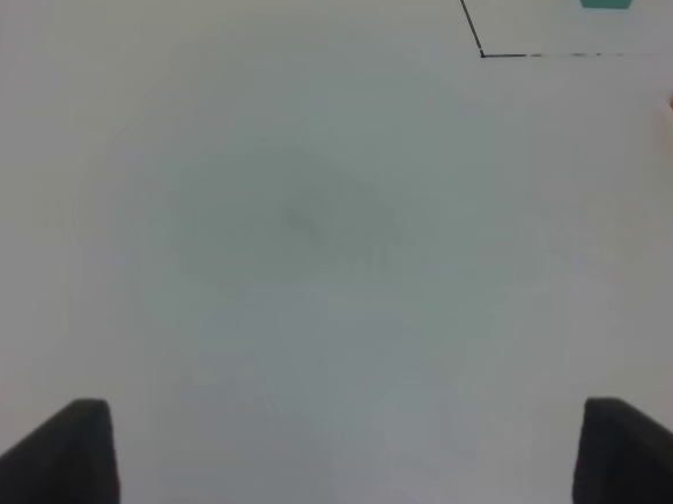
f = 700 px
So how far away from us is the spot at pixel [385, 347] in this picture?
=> 0.389 metres
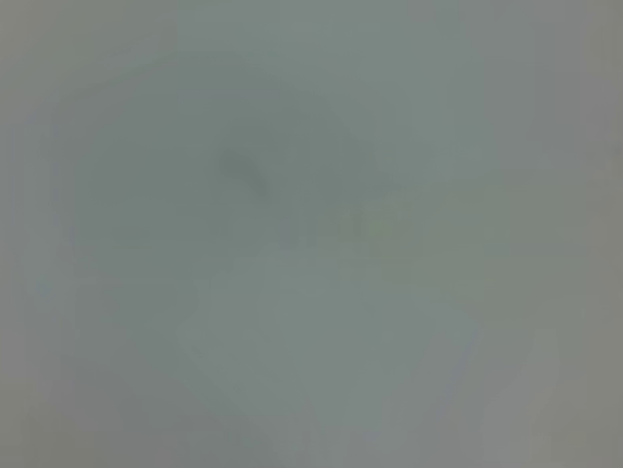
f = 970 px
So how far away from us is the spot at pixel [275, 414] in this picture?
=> 0.370 metres
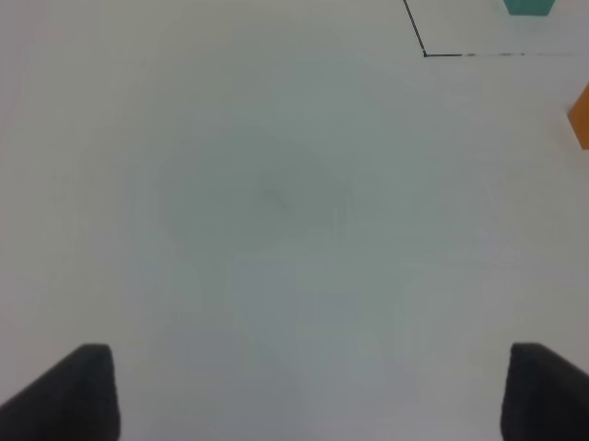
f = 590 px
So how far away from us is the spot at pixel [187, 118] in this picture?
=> 0.469 metres
